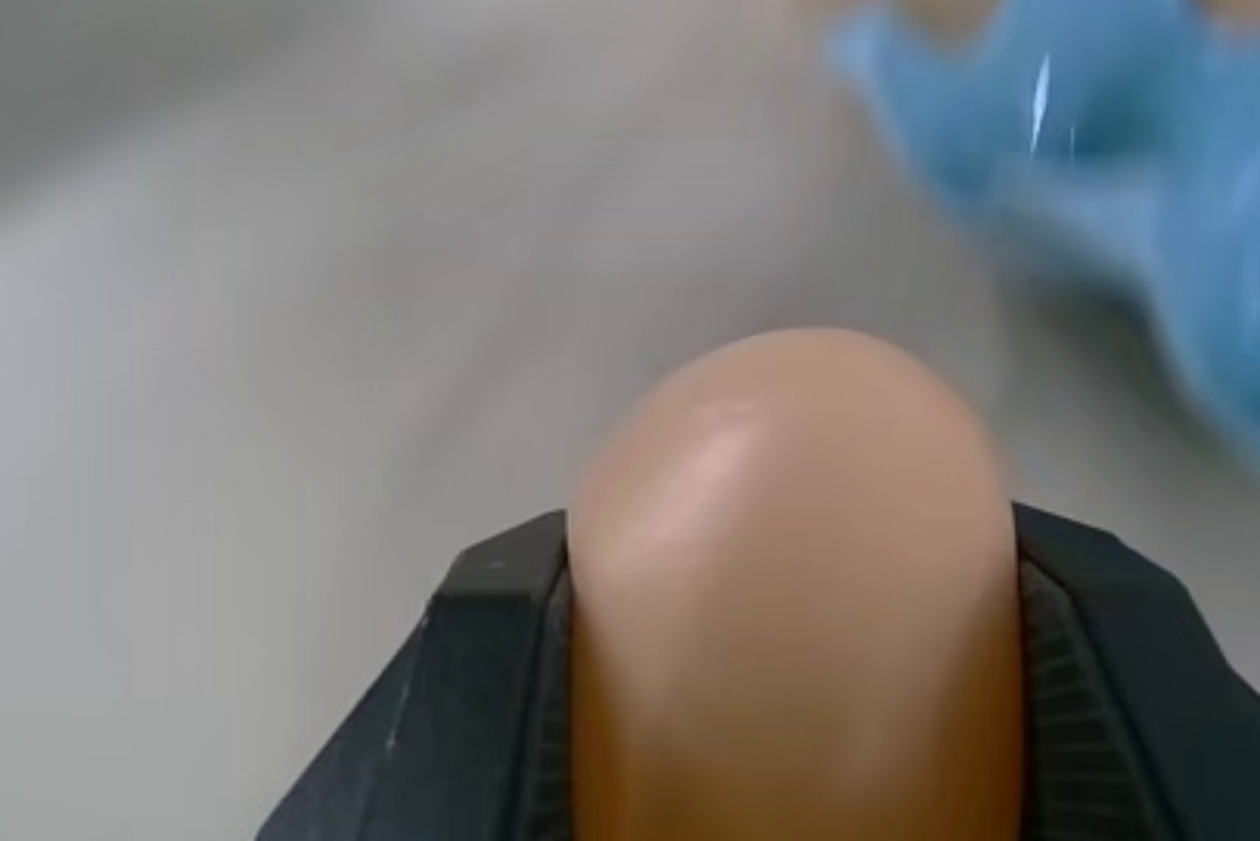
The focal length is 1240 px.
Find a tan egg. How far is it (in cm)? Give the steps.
Position in the image: (796, 557)
Opposite edges: (575, 664), (1015, 648)
Apparent size = √((1015 − 575)² + (664 − 648)²) = 440 px
True size ≈ 2.9 cm
Distance from the camera = focal length × true size / apparent size = 1240 × 2.9 / 440 = 8.2 cm
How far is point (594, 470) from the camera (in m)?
0.089
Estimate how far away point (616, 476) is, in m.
0.086
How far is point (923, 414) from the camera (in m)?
0.085
